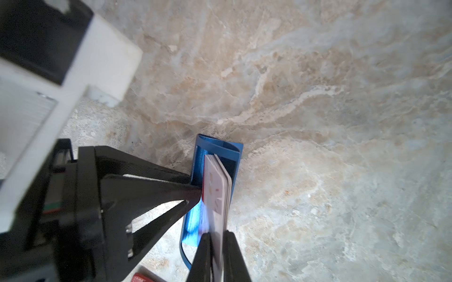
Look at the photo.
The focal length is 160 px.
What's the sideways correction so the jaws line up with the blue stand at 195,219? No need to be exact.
left by 20 mm

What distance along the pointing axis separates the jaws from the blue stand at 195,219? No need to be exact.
48 mm

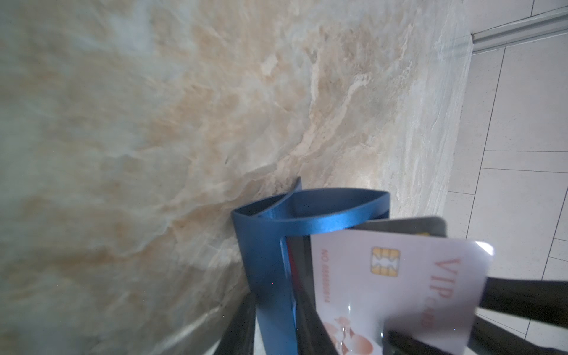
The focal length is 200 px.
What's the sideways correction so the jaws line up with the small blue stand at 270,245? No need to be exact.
left by 1 mm

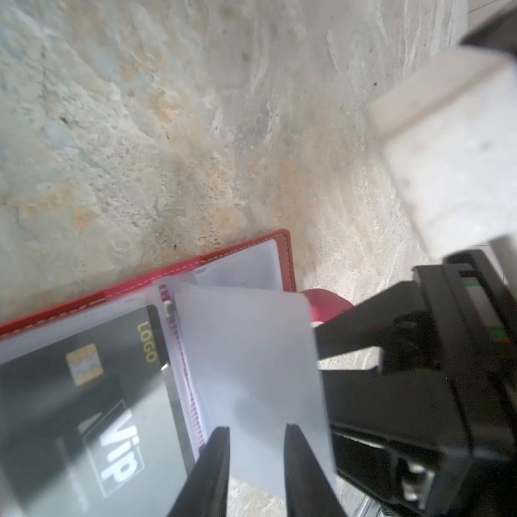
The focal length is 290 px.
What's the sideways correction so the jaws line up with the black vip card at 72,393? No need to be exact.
left by 63 mm

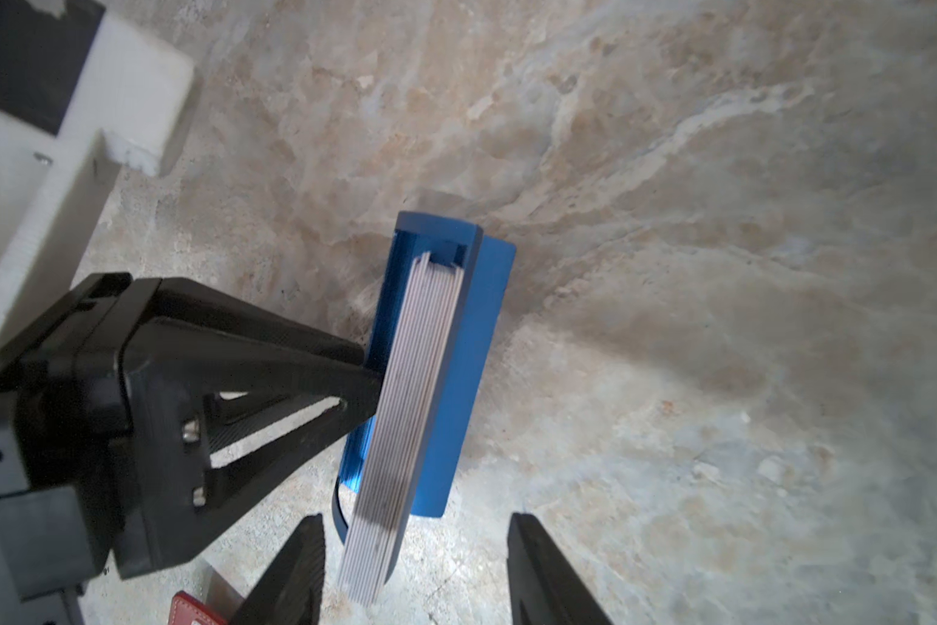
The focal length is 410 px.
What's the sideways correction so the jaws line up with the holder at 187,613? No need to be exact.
left by 121 mm

